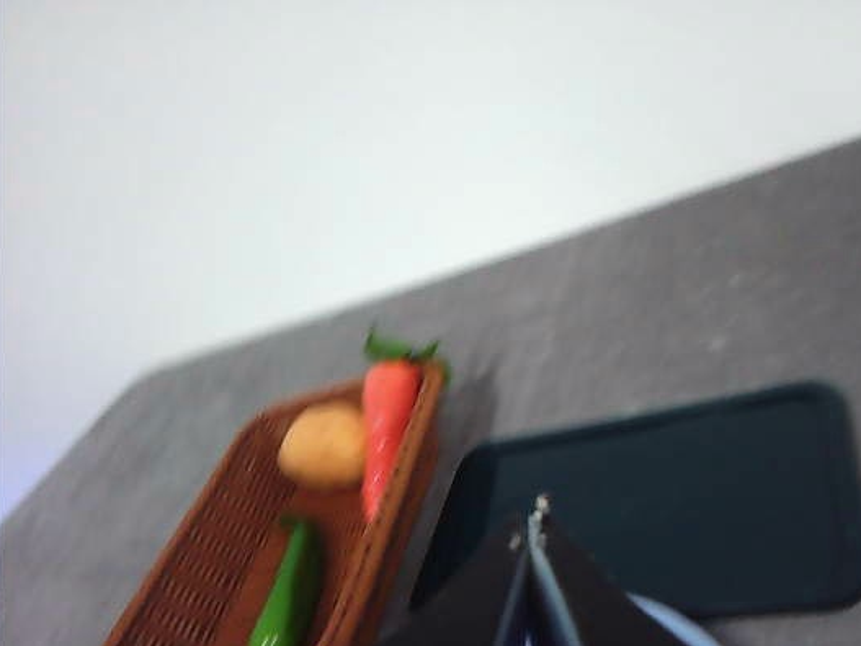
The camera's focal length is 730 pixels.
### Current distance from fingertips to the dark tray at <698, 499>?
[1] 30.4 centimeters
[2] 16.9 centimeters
[1] 30.4 centimeters

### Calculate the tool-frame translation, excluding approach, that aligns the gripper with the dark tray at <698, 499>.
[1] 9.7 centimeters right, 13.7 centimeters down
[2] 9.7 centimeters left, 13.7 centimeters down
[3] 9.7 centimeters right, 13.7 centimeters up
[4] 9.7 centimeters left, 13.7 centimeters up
[1] 9.7 centimeters right, 13.7 centimeters down

